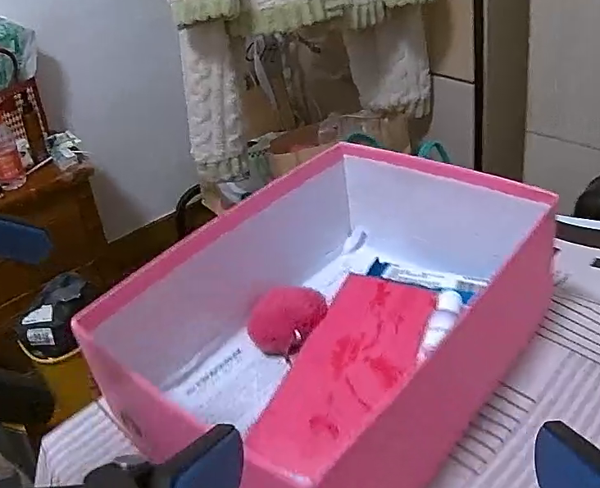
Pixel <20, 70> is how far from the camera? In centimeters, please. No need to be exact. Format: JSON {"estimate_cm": 135}
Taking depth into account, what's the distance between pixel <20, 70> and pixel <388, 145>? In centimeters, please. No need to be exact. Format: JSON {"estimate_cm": 91}
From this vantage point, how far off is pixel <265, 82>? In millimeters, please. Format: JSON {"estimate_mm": 1702}
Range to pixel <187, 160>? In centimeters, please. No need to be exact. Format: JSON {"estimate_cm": 186}
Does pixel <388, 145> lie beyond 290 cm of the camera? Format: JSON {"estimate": false}
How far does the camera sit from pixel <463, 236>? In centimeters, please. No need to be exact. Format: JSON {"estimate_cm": 48}
